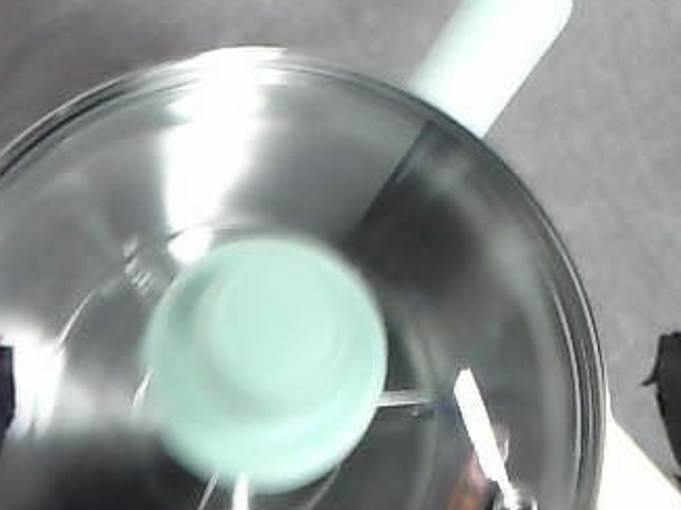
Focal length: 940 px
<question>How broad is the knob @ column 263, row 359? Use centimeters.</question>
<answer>roughly 4.9 centimeters</answer>
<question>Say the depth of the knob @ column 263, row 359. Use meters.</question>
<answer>roughly 0.170 meters</answer>
